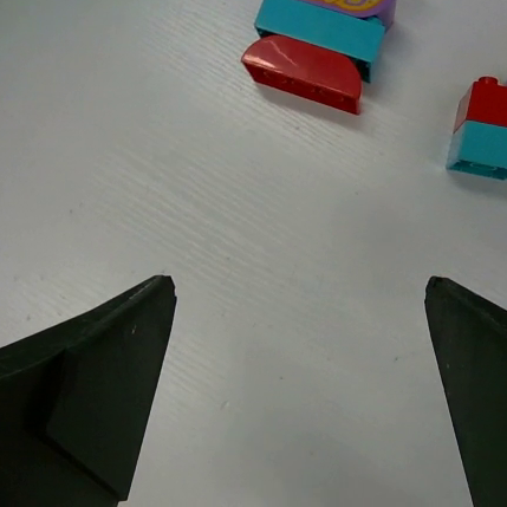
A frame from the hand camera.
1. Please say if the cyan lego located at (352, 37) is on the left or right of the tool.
right
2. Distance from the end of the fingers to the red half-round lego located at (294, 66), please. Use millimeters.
approx. 126 millimeters
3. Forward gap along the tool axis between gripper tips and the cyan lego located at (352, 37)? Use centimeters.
approx. 13.4 centimeters
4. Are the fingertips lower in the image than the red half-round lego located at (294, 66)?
yes
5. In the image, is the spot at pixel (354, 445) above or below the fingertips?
below
